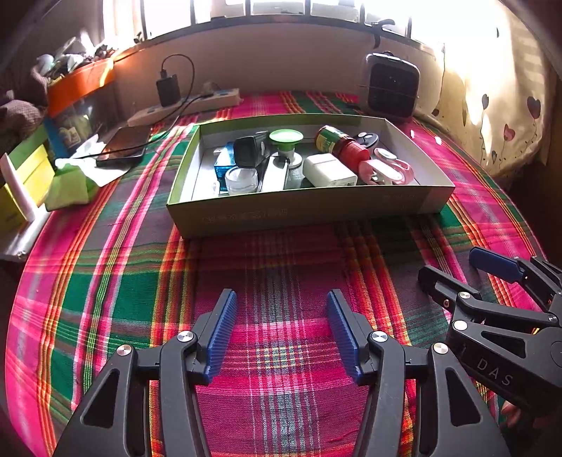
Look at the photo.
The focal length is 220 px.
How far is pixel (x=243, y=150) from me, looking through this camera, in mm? About 163 millimetres
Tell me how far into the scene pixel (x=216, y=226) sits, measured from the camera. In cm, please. About 14.9 centimetres
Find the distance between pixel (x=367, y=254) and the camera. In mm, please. About 146 millimetres
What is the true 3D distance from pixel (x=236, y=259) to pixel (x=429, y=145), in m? About 0.366 metres
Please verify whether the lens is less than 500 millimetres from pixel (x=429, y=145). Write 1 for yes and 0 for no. 1
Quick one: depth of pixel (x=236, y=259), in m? About 0.144 metres
